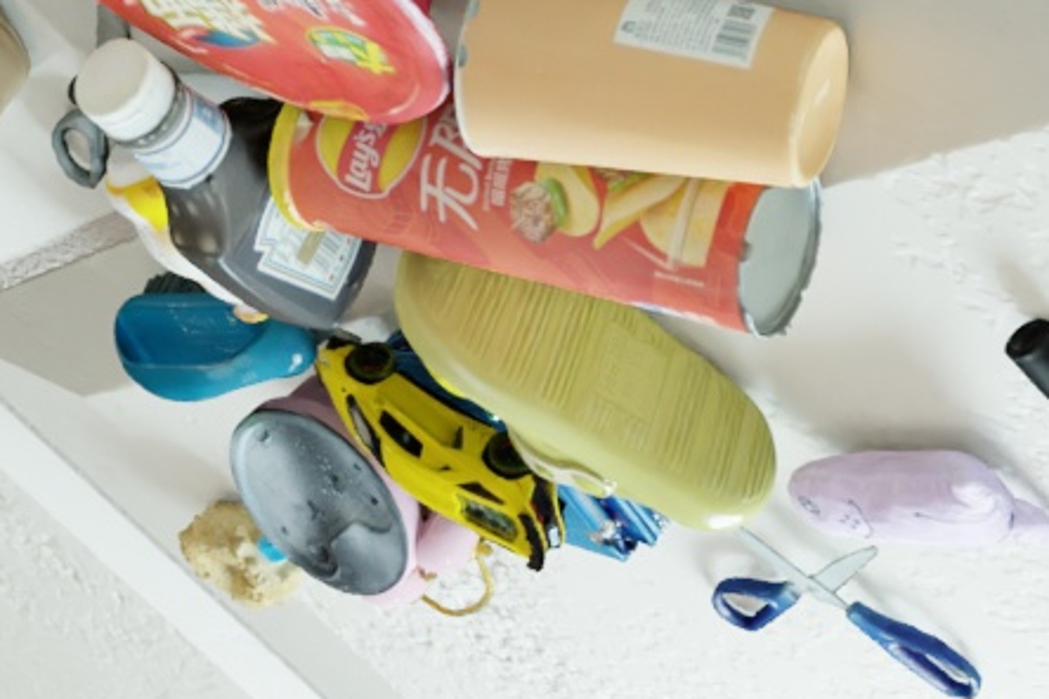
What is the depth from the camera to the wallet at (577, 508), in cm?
105.1
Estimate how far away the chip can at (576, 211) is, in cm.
86.5
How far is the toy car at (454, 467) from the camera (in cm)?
103.0
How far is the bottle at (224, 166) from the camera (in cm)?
93.0
